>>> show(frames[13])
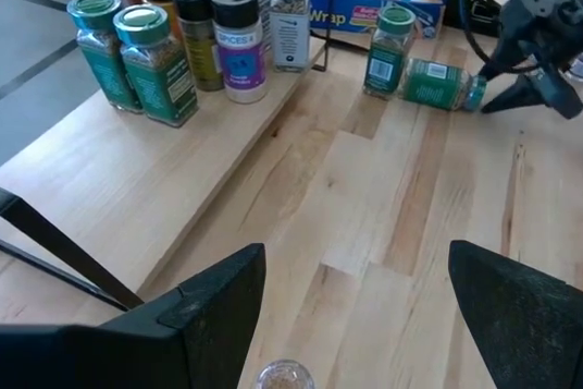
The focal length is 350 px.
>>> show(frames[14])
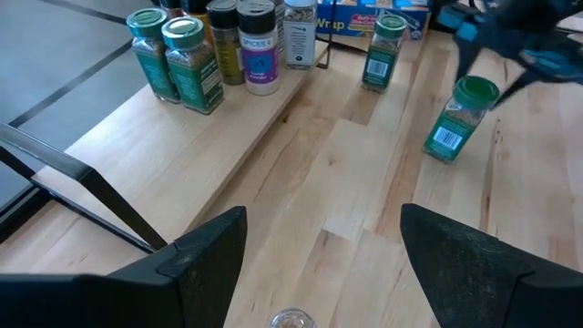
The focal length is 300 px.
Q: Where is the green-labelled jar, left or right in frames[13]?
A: Right
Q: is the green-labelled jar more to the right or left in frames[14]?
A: Right
